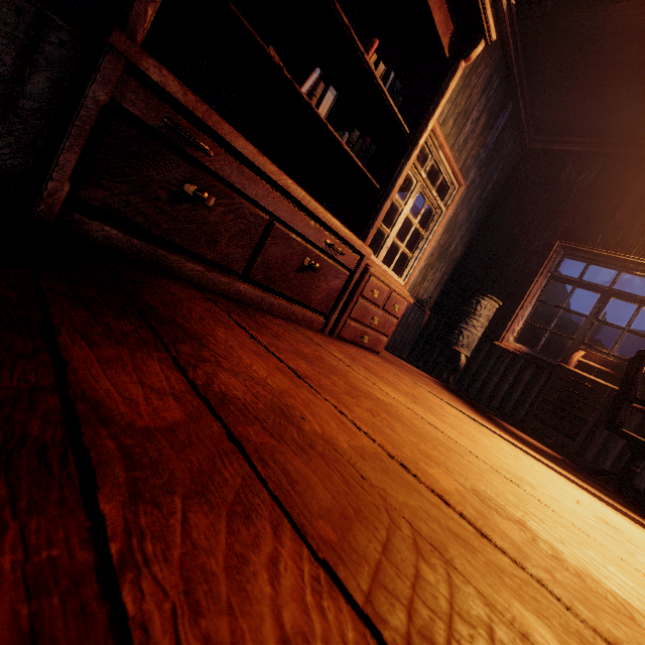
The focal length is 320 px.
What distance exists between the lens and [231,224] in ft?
5.95

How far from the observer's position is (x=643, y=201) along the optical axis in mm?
4031

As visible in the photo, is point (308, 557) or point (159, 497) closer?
point (159, 497)

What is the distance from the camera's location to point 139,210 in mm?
1497

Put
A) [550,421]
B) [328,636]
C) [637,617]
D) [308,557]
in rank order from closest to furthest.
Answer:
[328,636], [308,557], [637,617], [550,421]

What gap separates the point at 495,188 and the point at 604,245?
1689mm

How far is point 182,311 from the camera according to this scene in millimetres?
1143

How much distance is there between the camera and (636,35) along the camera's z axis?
10.3ft

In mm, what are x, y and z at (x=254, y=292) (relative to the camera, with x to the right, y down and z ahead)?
(-447, -195, 2119)

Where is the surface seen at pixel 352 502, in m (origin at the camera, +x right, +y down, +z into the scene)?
(0.05, 0.31, 0.56)

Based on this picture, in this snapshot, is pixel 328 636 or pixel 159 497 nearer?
pixel 328 636

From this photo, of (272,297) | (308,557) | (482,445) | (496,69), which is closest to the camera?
(308,557)

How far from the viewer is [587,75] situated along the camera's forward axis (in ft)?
12.2

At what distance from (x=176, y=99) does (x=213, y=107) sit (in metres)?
0.80

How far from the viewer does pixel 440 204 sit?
4.14m

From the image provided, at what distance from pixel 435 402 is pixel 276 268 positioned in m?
1.43

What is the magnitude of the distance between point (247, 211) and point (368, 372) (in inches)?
46.8

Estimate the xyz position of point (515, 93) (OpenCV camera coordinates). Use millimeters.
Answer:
(2499, -2969, 4176)

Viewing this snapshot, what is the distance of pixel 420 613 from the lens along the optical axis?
40 centimetres

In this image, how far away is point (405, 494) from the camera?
688 millimetres

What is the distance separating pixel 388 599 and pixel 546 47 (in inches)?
211

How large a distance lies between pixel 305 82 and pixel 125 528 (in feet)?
8.35

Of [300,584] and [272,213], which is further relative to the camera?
[272,213]
